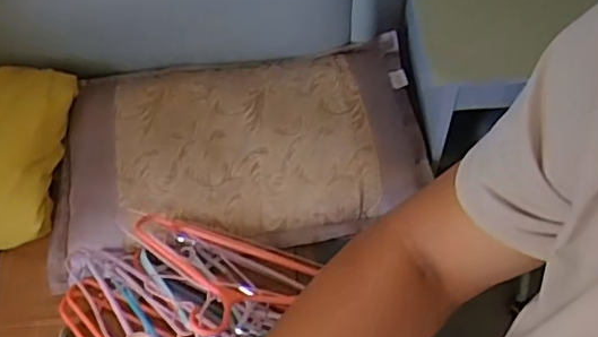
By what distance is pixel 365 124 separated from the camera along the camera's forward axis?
126.0 centimetres

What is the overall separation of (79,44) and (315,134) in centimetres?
52.4

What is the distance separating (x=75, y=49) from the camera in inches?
53.27

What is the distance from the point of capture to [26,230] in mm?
1227

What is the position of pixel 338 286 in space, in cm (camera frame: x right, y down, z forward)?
(3.0, 8.8, 48.9)

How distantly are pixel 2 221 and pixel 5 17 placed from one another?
38.2 centimetres

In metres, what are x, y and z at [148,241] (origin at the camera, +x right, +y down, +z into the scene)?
(-0.263, 0.128, 1.148)

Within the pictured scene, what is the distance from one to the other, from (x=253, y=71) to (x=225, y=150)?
22.6cm

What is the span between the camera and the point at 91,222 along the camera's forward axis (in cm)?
120.9

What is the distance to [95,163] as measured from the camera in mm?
1234

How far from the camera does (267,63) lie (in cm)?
139.9

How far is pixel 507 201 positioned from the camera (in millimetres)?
390

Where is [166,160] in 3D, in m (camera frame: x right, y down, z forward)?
(-0.249, -0.016, 1.233)

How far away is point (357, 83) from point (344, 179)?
0.748 feet

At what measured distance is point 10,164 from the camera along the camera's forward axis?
119.4cm

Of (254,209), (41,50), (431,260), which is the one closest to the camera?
(431,260)

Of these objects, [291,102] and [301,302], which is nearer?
[301,302]

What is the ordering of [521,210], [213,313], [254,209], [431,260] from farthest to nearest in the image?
[254,209]
[213,313]
[431,260]
[521,210]

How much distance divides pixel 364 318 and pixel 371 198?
0.737m

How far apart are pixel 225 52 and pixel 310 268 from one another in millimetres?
564

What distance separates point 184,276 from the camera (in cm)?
112.2

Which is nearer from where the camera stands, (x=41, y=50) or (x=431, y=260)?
(x=431, y=260)

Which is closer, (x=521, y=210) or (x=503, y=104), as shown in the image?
(x=521, y=210)
